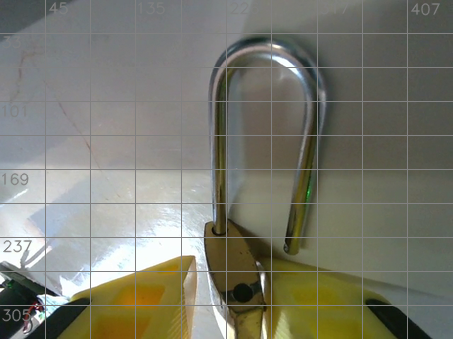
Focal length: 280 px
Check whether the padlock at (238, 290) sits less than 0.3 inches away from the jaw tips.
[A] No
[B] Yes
A
